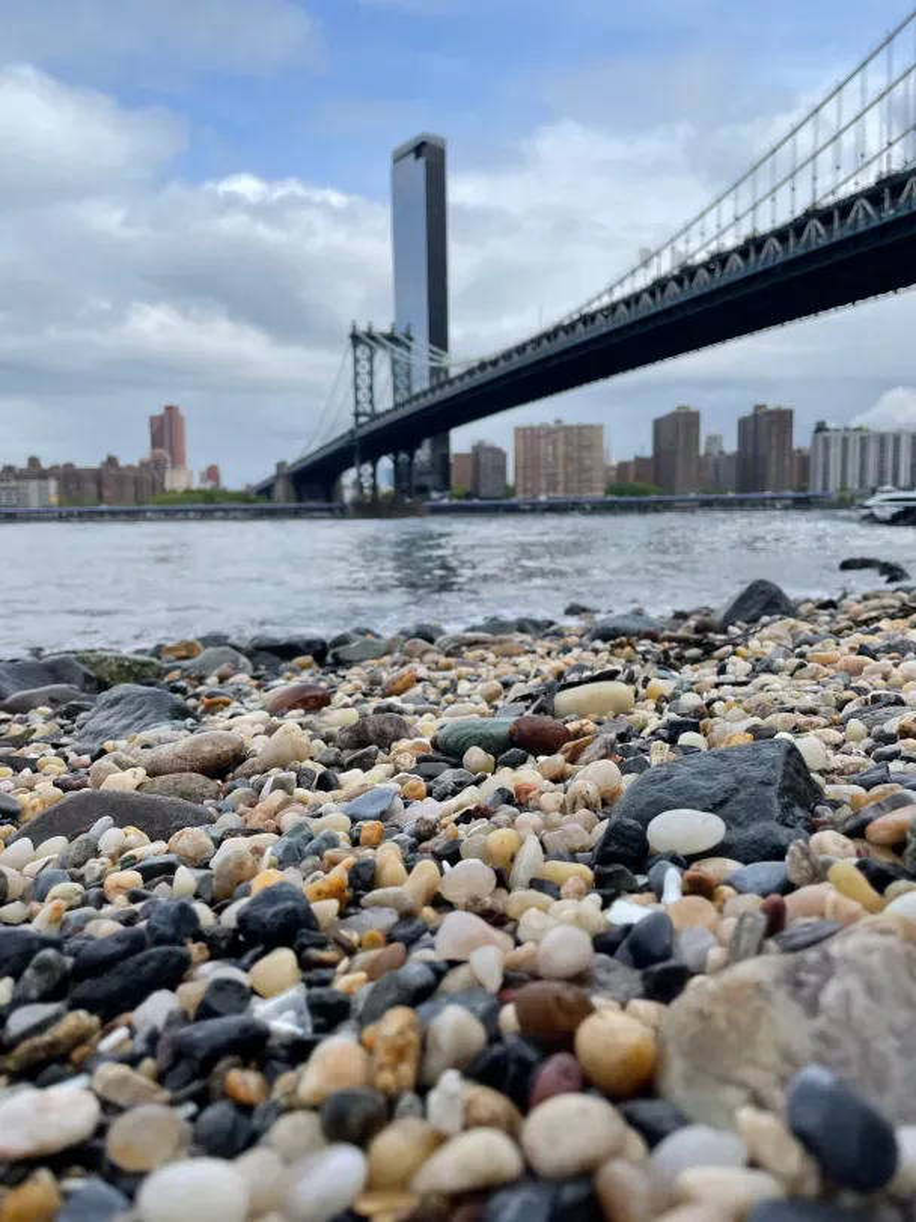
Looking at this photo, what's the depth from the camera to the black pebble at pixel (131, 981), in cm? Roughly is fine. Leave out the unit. 56
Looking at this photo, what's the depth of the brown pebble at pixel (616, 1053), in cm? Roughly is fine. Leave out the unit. 47
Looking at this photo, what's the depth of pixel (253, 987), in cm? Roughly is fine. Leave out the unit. 56
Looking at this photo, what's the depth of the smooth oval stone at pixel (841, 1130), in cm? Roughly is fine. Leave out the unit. 42
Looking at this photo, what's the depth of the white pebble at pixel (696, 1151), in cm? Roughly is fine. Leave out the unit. 44
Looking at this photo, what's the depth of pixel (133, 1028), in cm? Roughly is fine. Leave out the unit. 54
